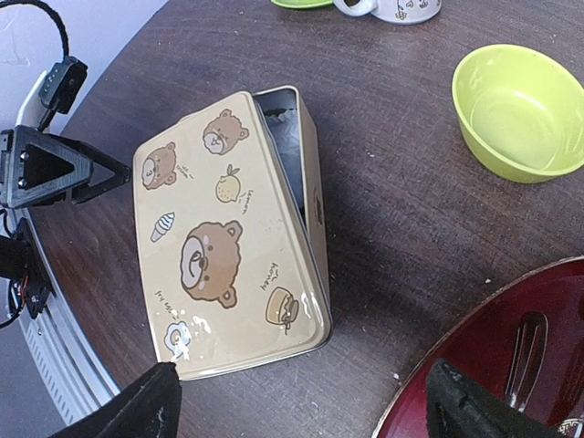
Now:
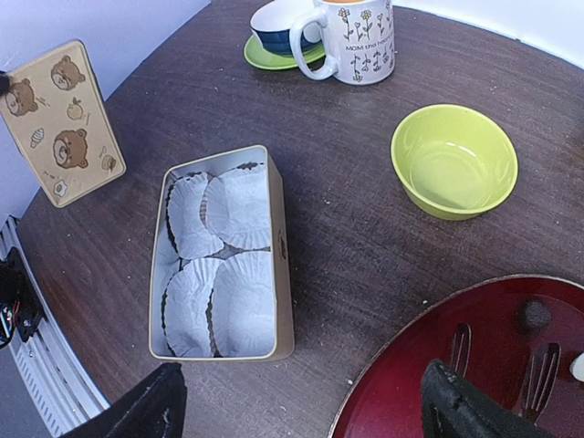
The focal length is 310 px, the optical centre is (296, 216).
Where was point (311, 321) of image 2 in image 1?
[352, 301]
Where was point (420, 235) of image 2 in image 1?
[482, 199]
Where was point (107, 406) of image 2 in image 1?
[116, 391]
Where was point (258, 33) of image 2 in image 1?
out of view
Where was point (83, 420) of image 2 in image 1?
[92, 404]
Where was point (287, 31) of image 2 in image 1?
out of view
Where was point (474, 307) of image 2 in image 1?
[542, 290]
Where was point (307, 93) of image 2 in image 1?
[342, 33]
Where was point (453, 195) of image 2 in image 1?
[519, 153]
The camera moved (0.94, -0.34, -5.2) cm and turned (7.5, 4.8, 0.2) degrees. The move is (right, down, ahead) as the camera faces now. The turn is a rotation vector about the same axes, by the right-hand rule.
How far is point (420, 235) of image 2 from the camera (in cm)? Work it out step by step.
Same point in image 1: (482, 199)
Lens distortion: too large to triangulate
Depth ≈ 26.3 cm
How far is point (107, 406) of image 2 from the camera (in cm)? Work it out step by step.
Same point in image 1: (116, 391)
Lens distortion: too large to triangulate
Depth ≈ 25.6 cm
